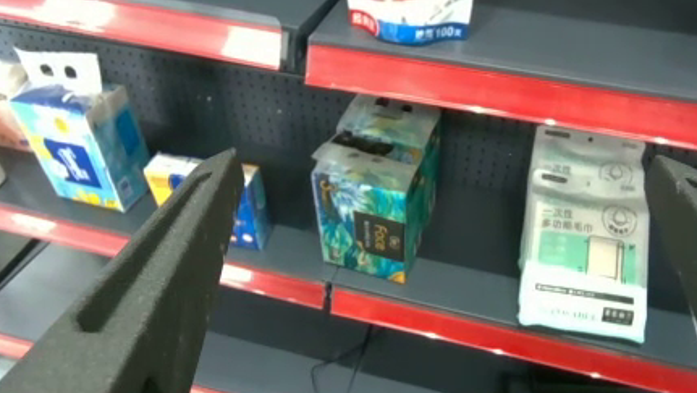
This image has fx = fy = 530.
I want to know how far the teal box at pixel (374,188) is from the camera. Give it in centimeters. Just the number.
67.1
I want to know how far point (419,291) is from the camera. Give it in centimeters. Just the number.
76.7
I want to know how far point (282,20) is from the camera. Give it in centimeters. Just the number.
53.4
I want to know how far point (178,99) is from the camera. Give it in centimeters. Just the number.
101.0
I want to know how far point (342,152) is from the camera. Give it in centimeters. Just the number.
70.1
I want to know how far point (105,225) is from the camera. Give it in centimeters. Just the number.
86.7
